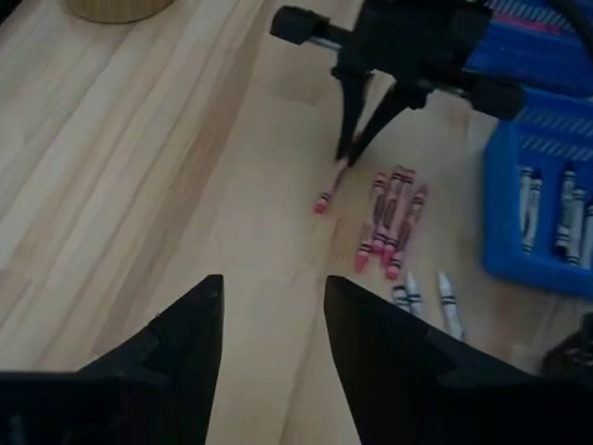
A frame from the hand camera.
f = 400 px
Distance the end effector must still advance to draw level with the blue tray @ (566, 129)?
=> 237 mm
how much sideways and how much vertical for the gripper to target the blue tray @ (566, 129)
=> 256 mm right, 19 mm up
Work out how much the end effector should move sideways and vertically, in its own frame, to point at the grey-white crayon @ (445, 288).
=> 141 mm right, 89 mm down
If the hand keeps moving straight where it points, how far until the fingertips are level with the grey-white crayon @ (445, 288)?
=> 166 mm
